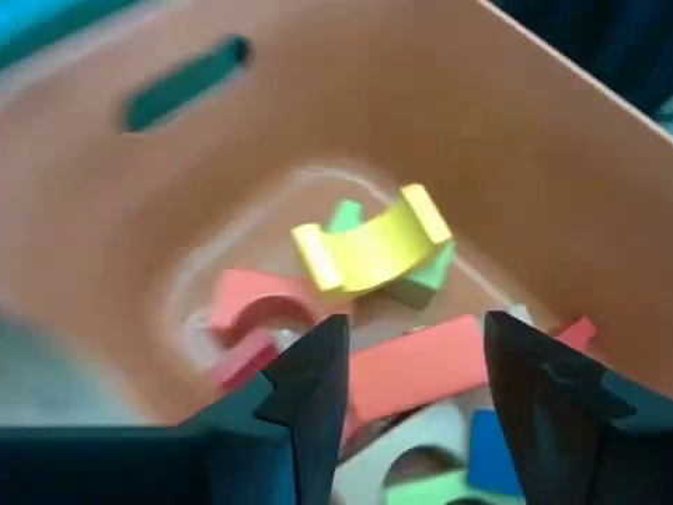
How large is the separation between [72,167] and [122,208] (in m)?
0.029

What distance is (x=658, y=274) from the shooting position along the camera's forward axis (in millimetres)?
168

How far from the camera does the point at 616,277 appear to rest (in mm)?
185

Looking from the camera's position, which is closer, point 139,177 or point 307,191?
point 139,177

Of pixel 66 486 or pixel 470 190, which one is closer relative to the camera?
pixel 66 486

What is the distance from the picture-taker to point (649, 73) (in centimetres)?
79.8

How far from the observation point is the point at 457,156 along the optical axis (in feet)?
0.687

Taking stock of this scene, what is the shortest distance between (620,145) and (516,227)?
67mm

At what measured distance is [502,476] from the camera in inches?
6.51

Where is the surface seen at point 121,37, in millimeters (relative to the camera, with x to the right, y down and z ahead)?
(-65, -65, 142)

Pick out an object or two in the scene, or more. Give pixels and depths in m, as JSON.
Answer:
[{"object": "yellow arch", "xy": [372, 241], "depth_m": 0.187}]

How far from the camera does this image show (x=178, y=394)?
19.1 cm

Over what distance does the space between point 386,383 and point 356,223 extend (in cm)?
7.1

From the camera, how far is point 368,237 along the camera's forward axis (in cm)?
18.7

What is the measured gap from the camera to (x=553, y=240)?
199 millimetres

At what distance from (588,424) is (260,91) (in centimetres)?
17.7

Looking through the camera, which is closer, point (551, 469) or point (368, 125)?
point (551, 469)

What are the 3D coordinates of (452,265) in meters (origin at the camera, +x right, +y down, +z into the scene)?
(0.063, 0.007, 0.245)
